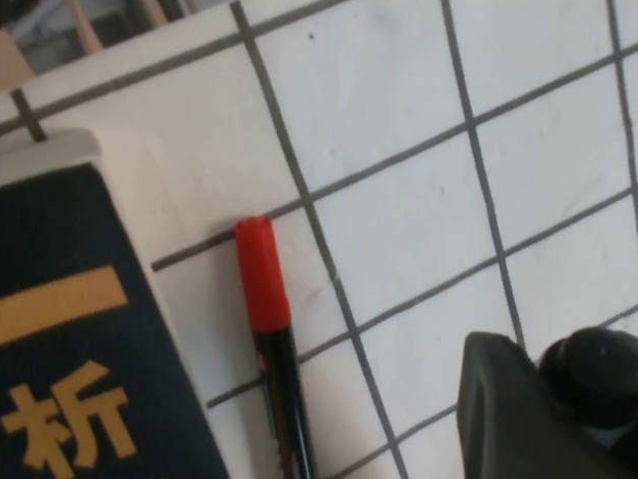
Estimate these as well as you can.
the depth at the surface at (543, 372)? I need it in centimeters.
About 10.5 cm.

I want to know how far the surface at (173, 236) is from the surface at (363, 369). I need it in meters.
About 0.075 m.

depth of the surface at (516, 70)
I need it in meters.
About 0.180 m.

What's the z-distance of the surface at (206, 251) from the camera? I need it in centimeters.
About 16.4 cm.

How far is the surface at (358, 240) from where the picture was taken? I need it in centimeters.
About 18.2 cm.

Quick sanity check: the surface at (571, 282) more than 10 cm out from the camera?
Yep.

